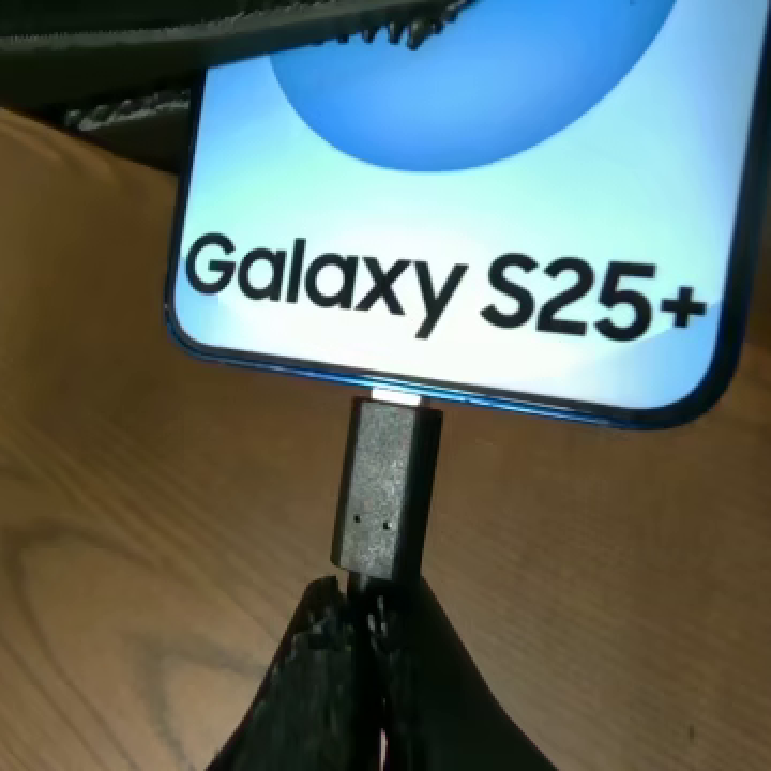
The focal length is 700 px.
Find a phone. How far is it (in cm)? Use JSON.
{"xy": [467, 225], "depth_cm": 8.2}
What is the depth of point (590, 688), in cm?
26.9
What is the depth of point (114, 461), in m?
0.38
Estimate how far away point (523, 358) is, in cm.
7.9
